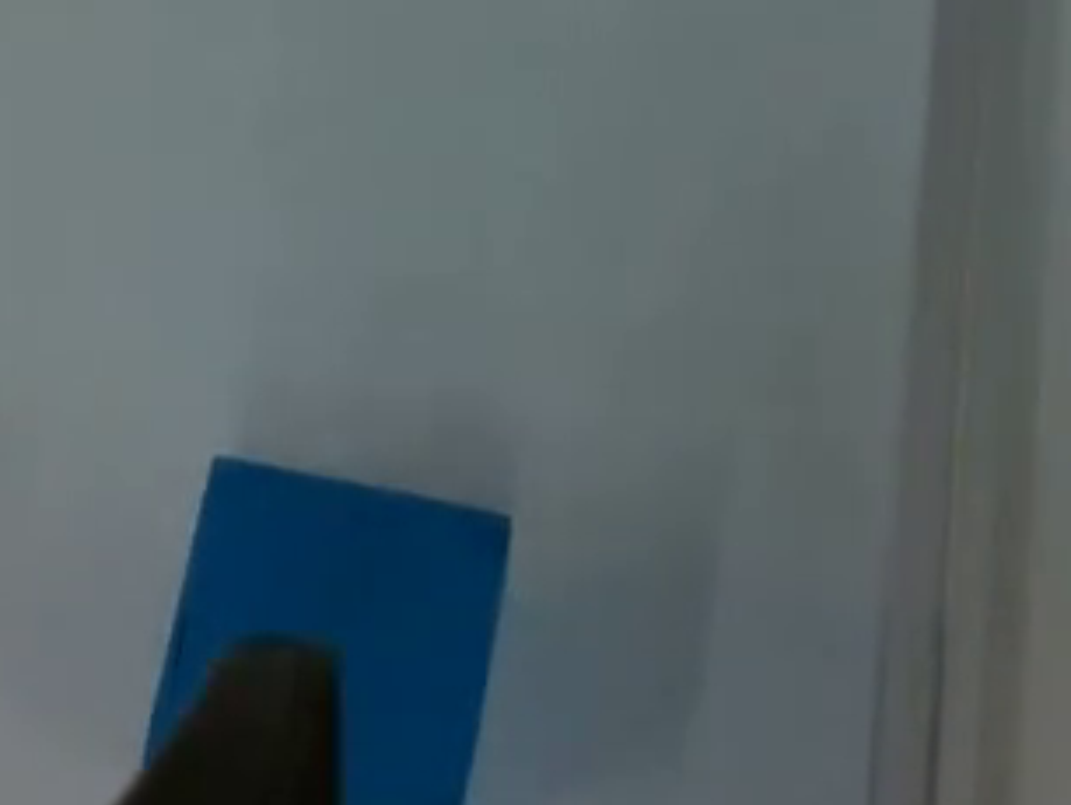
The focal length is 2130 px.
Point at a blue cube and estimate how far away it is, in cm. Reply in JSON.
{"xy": [386, 575], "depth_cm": 33.9}
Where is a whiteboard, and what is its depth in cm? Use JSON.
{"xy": [176, 110], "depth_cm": 42.6}
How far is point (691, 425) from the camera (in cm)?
40.1
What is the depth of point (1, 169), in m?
0.42
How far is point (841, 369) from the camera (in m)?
0.41
